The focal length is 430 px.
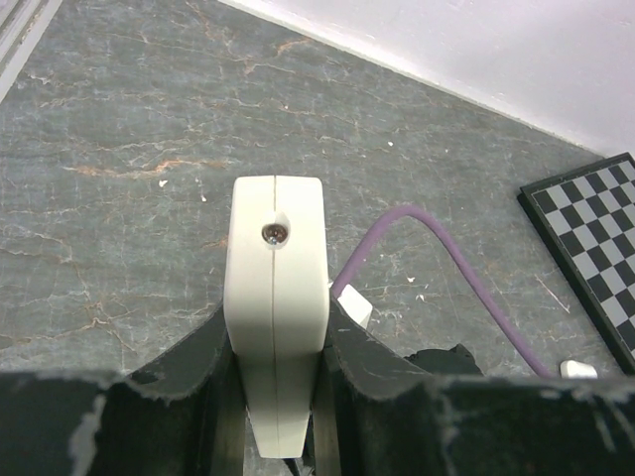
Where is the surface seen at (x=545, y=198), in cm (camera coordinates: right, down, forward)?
(34.0, -5.9, 66.7)

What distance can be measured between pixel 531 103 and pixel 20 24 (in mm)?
768

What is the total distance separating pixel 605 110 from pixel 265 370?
0.87 m

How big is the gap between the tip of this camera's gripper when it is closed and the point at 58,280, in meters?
0.33

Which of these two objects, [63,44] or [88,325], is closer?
[88,325]

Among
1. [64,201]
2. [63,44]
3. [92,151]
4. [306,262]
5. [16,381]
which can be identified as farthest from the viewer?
[63,44]

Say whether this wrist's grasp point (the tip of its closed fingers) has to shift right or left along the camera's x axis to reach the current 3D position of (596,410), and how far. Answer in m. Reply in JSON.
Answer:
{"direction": "right", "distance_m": 0.035}

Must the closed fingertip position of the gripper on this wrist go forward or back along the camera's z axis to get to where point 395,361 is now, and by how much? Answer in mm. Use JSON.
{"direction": "back", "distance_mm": 65}

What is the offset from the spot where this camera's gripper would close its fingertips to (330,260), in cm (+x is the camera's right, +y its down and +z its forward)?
(2.8, 0.7, 35.6)

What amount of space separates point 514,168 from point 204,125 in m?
0.49

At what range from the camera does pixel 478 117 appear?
0.72 m

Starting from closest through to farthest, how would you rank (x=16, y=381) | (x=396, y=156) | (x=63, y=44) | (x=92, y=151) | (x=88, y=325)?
1. (x=16, y=381)
2. (x=88, y=325)
3. (x=92, y=151)
4. (x=63, y=44)
5. (x=396, y=156)

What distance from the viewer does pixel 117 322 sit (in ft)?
1.27

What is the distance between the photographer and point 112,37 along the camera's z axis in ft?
1.68

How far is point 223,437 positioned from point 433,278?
0.50m

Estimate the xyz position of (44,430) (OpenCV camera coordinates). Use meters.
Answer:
(-0.020, 0.014, 0.030)

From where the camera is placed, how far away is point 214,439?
0.07 meters

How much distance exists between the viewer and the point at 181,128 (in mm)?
498

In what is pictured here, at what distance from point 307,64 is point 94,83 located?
0.29 metres

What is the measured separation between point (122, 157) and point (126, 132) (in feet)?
0.11

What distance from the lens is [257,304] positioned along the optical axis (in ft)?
0.28

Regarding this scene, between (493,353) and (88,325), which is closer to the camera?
(88,325)

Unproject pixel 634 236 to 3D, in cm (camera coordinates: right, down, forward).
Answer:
(50.0, -0.2, 71.3)

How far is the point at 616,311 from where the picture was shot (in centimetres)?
62.5

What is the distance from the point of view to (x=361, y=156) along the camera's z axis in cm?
59.0

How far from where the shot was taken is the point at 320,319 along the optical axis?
88 millimetres

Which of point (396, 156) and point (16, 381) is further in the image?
point (396, 156)
